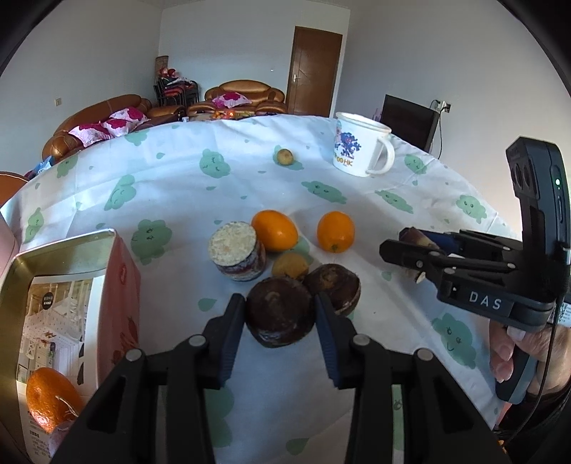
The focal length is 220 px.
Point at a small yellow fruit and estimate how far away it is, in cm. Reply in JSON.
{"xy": [290, 266], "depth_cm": 15.8}
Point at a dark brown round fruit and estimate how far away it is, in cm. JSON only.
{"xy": [280, 314], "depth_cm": 10.8}
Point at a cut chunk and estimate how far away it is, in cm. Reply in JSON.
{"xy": [237, 255], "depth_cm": 14.1}
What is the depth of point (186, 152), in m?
0.295
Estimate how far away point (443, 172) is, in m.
0.328
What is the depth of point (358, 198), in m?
0.282
